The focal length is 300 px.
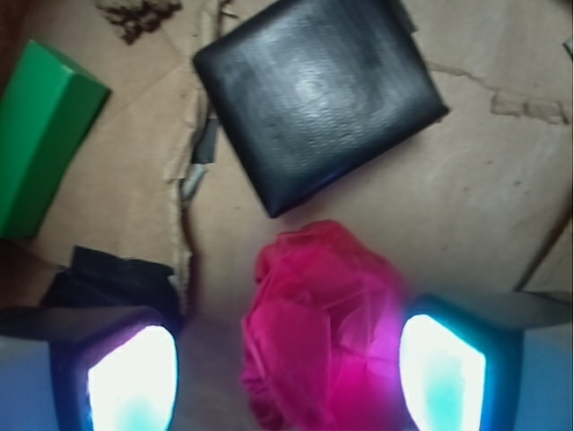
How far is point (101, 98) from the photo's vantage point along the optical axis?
93 millimetres

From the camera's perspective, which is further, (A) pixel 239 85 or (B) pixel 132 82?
(B) pixel 132 82

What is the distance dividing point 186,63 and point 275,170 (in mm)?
50

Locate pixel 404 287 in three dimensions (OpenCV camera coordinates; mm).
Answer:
(39, 20, 87)

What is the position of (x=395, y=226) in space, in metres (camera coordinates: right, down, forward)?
(0.036, 0.002, 0.086)

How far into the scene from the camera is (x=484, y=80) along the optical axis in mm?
75

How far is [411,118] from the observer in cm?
6.1

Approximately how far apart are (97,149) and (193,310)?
6.4cm

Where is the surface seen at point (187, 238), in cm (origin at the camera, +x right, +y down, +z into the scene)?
(-2.8, 0.6, 9.9)

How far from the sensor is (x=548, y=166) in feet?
0.24

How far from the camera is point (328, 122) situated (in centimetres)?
6.4

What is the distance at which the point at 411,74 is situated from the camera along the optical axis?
0.06 m

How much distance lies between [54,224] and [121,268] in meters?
0.03

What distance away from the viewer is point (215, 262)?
0.322 ft

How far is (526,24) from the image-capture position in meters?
0.07

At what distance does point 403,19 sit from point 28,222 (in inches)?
5.08

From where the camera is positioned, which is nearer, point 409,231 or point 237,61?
point 237,61

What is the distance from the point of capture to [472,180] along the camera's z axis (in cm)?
8.0

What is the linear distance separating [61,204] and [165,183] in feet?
0.14

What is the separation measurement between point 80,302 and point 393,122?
11.6 centimetres
